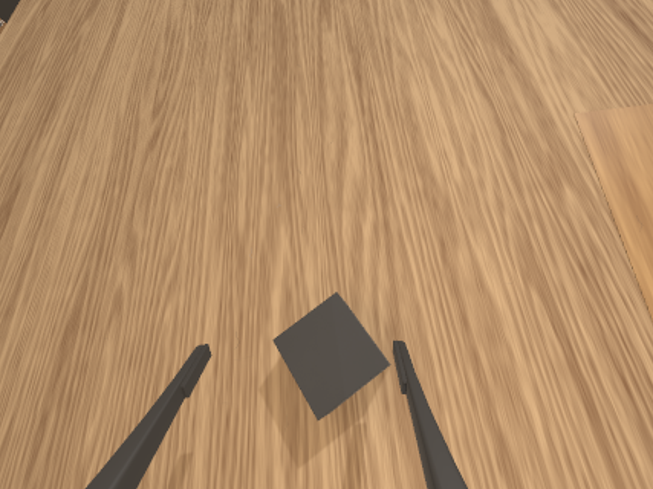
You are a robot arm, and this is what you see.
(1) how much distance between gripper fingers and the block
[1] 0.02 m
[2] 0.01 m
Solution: [1]
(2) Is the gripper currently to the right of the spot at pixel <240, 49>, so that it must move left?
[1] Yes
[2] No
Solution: [1]
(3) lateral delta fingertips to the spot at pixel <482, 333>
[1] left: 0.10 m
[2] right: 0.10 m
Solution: [2]
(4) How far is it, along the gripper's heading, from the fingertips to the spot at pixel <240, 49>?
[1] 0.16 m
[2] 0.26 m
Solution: [2]
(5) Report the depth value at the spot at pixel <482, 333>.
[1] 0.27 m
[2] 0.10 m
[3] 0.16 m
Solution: [3]
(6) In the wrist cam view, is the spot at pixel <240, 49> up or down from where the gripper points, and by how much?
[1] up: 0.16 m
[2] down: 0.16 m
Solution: [1]
